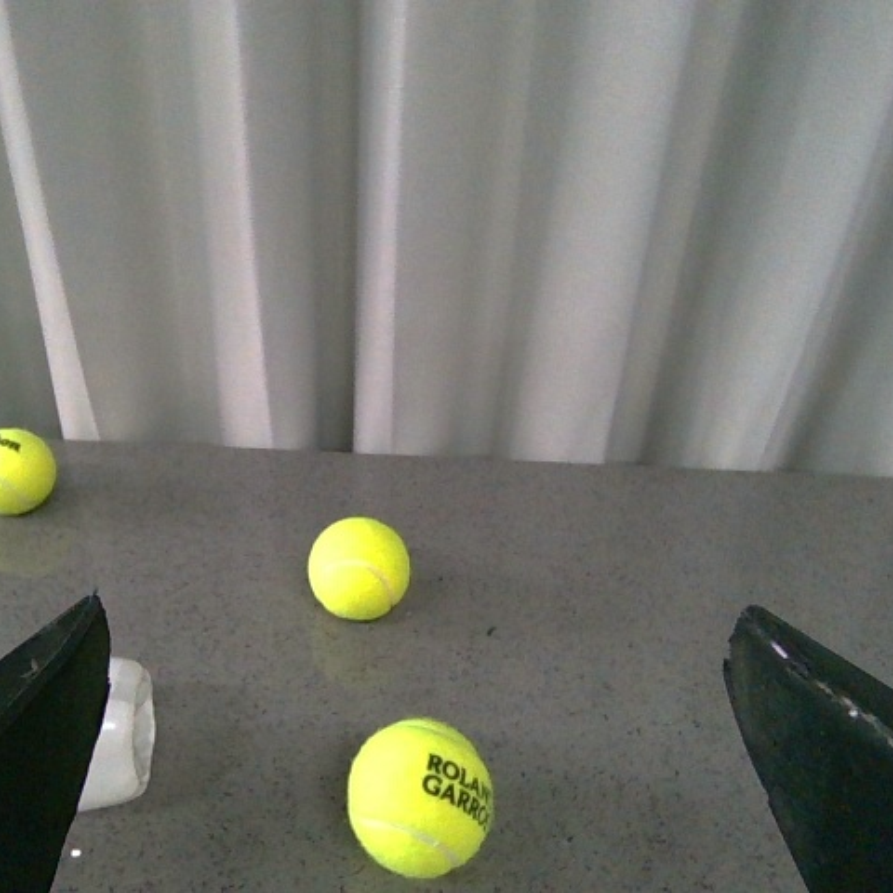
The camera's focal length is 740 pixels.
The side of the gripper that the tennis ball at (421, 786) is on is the right.
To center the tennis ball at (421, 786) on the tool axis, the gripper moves 0.025 metres right and 0.218 metres down.
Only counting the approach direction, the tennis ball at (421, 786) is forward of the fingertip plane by 0.132 metres.
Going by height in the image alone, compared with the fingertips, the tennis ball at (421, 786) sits lower.
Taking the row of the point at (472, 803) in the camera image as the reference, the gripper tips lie above it.
